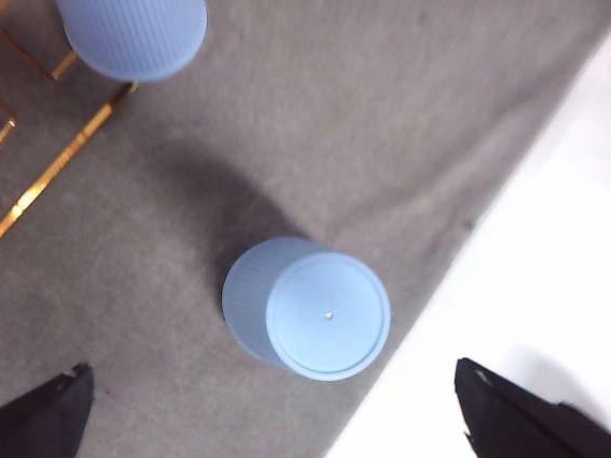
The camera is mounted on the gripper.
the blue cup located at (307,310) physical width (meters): 0.055
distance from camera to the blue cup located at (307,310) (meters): 0.213
